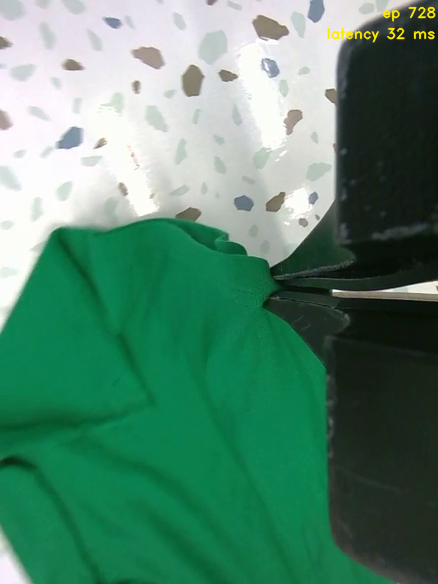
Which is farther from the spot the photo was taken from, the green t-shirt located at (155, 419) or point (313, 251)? green t-shirt located at (155, 419)
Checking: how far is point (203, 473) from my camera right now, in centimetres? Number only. 32.8
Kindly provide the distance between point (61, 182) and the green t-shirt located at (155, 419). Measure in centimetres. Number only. 21.1
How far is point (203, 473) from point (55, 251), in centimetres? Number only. 23.3
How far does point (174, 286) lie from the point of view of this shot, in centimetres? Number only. 28.5
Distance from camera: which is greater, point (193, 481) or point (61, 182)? point (193, 481)
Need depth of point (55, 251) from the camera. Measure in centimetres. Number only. 27.5
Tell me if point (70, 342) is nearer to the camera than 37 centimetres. yes
